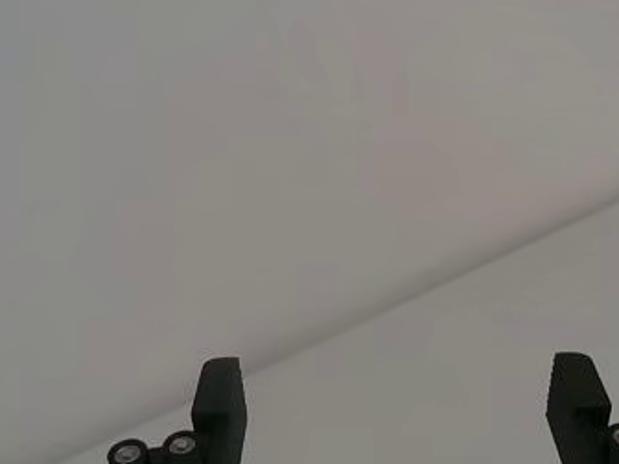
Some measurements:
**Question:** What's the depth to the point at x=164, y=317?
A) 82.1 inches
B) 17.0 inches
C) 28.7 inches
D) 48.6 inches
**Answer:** B

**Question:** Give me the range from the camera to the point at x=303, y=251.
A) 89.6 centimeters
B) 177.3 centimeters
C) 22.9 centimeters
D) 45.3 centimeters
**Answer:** D

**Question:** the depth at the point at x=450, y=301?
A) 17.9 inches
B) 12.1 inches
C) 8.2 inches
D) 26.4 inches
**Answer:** A

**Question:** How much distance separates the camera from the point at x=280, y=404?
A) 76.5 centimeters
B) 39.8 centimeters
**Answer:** B

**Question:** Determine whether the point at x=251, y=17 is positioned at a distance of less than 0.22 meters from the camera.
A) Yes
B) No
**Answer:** B

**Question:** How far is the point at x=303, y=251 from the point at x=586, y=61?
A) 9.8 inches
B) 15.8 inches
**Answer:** A

